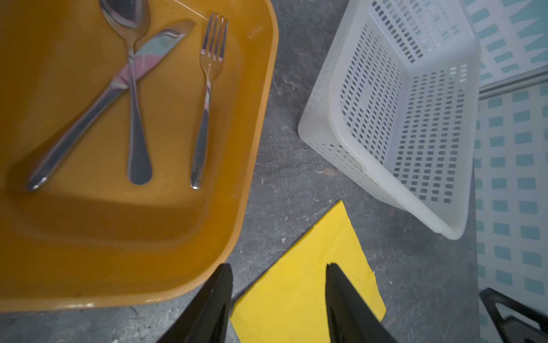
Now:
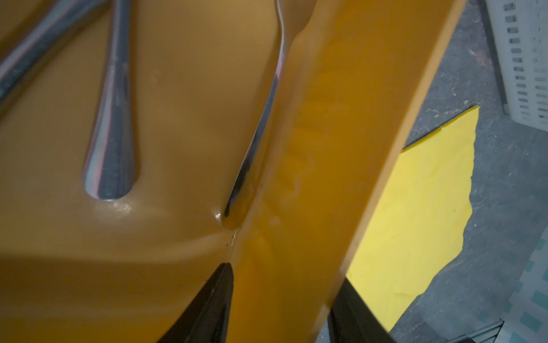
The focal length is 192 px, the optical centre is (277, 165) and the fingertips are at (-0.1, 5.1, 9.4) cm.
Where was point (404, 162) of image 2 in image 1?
[288, 261]
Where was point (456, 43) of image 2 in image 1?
[304, 172]
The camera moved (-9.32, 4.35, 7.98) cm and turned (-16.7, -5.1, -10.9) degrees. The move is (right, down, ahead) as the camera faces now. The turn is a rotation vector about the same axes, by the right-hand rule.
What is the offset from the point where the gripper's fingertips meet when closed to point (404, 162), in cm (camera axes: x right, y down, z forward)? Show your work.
Same point in image 1: (288, 261)
Lens distortion: small
Without the rotation = (288, 261) rotated by (16.7, 5.1, 10.9) degrees = (292, 201)
Shift in x = 292 - 404 = -112 px
Pixels from centre = 292 - 277 = 15 px
Depth = (focal length * move right - pixels from centre * move ahead) / shift = (192 * (-9.32) - 15 * 7.98) / (-112) = (-1789.44 - 119.7) / (-112) = -1909.14 / (-112) = 17.0 cm
Right of the camera = (x - centre x) * depth / focal length = (404 - 277) * 17.0 / 192 = 11.2 cm
Down from the camera = (y - centre y) * depth / focal length = (162 - 165) * 17.0 / 192 = -0.3 cm
From the fingertips = (right, down, depth) - fingertips = (11.2, -0.3, 17.0) - (-0.1, 5.1, 9.4) = (11.3, -5.4, 7.6) cm
Would the fingertips close on that exact spot? no
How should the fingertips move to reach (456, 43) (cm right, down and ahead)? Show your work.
Same point in image 1: (304, 172)
Lens distortion: small
Without the rotation = (304, 172) rotated by (16.7, 5.1, 10.9) degrees = (326, 122)
Shift in x = 326 - 456 = -130 px
Pixels from centre = 326 - 277 = 49 px
Depth = (focal length * move right - pixels from centre * move ahead) / shift = (192 * (-9.32) - 49 * 7.98) / (-130) = (-1789.44 - 391.02) / (-130) = -2180.46 / (-130) = 16.8 cm
Right of the camera: about 15.8 cm
Down from the camera: about -10.0 cm
From the fingertips = (right, down, depth) - fingertips = (15.8, -10.0, 16.8) - (-0.1, 5.1, 9.4) = (15.9, -15.1, 7.4) cm
Would the fingertips close on that exact spot? no
